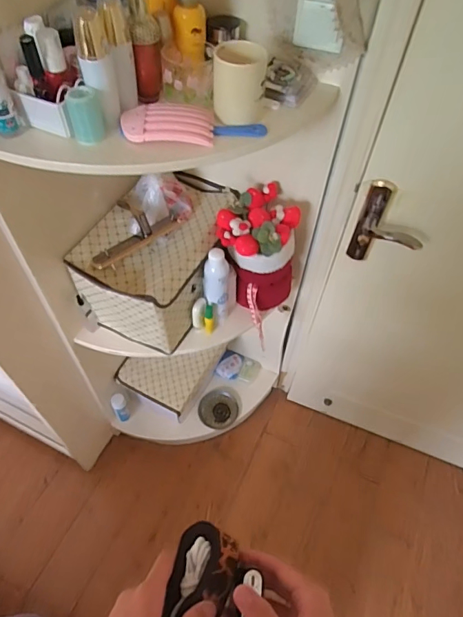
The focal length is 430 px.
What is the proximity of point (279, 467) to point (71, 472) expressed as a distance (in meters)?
0.76

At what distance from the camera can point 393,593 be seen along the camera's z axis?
4.568 feet

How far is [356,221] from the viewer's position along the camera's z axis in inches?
37.22

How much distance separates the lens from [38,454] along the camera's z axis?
5.164 feet

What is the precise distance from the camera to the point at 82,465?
155.2 centimetres

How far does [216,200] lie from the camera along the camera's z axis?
1.06 metres

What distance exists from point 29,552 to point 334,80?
1.60m

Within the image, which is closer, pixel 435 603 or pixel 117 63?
pixel 117 63

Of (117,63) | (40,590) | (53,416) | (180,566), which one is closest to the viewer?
(180,566)

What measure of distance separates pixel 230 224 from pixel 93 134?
371mm

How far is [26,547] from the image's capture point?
1.41 meters

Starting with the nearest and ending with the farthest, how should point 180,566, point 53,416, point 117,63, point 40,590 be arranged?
point 180,566 → point 117,63 → point 40,590 → point 53,416

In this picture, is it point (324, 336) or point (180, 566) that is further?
point (324, 336)

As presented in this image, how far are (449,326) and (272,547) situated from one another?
0.94 meters

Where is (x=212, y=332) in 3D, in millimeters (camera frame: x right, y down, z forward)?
(-49, 63, 1106)

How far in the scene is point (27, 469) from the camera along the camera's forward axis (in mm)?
1546

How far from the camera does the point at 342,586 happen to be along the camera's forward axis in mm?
1401

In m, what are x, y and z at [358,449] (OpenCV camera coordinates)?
(0.493, 0.546, 1.665)

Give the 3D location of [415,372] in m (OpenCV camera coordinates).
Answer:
(0.636, 0.220, 1.483)

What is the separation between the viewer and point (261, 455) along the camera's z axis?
5.307 ft

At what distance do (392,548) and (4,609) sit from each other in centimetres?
125.7

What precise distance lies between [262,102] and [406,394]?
3.996 ft

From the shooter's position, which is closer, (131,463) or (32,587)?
(32,587)
